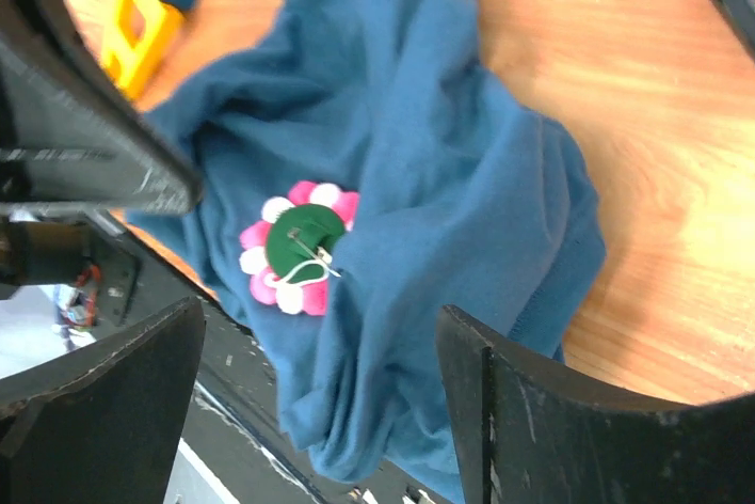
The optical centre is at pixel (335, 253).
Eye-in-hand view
Locate the brooch relative to the gripper fingertips. Express the answer as x, y, z in centimetres on the camera axes x forward, y right, z down.
Answer: 6.8, -1.1, -2.1
